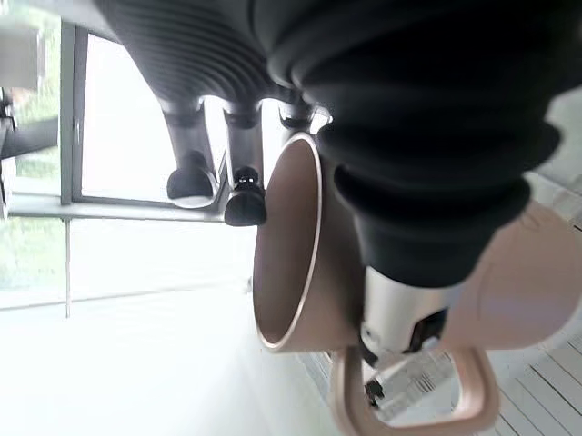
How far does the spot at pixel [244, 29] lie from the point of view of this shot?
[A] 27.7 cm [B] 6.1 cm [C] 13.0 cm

B

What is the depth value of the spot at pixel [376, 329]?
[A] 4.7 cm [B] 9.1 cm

B

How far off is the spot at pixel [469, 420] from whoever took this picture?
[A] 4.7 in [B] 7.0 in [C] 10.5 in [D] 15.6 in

A

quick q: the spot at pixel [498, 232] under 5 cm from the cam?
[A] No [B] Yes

A

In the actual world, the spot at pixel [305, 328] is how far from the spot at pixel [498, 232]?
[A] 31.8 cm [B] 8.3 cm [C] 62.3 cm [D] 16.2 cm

B

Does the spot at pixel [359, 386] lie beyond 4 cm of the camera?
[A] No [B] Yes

B

